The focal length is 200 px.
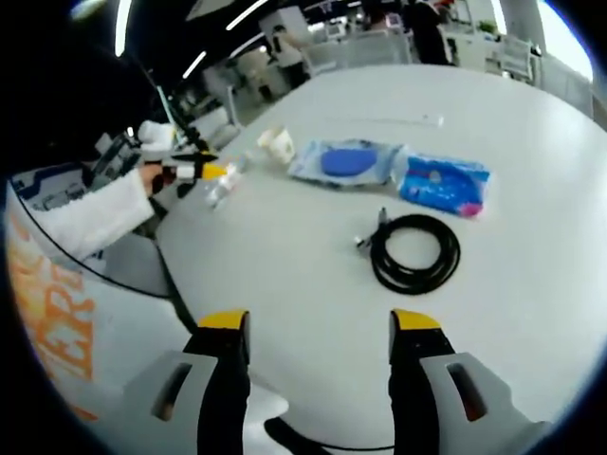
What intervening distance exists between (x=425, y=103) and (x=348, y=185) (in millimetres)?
346

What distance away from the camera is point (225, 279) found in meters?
0.310

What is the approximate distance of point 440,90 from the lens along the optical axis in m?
0.419

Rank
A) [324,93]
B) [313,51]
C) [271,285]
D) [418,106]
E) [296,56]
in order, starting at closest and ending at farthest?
[271,285] < [418,106] < [324,93] < [313,51] < [296,56]

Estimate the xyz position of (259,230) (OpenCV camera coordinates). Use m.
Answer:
(-0.098, 0.015, 0.344)

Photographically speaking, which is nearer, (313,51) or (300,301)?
(300,301)

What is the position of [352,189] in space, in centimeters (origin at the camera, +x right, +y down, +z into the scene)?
(6.0, -5.3, 31.8)

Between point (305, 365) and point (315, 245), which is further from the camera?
point (315, 245)

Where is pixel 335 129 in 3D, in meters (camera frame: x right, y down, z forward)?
(0.050, -0.227, 0.455)

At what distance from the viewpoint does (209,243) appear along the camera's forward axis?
1.266 ft

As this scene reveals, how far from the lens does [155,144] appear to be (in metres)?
0.256

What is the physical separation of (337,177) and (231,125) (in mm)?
1752

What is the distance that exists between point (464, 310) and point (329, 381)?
16.5 centimetres

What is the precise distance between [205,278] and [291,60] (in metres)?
3.698

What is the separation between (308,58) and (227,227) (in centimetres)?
264.5

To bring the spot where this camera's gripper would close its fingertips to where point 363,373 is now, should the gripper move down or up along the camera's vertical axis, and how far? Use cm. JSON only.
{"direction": "down", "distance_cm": 10.4}

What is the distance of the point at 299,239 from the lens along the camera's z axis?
11.79 inches

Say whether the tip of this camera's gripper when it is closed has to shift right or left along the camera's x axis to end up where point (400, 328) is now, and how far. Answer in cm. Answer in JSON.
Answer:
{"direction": "right", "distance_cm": 2.8}

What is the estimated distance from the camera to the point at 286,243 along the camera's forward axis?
0.305 meters

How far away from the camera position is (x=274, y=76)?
344.0 centimetres

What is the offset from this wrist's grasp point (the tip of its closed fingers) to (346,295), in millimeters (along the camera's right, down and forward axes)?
(26, 31, 97)

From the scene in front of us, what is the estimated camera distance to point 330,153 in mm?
381

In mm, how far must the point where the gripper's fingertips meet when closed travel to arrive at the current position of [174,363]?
103

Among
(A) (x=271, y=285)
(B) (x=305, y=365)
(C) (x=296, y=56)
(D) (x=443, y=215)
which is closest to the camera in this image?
(B) (x=305, y=365)

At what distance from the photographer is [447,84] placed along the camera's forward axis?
1.422 ft

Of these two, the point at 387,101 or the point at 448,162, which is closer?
the point at 448,162

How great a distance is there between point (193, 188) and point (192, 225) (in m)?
0.226
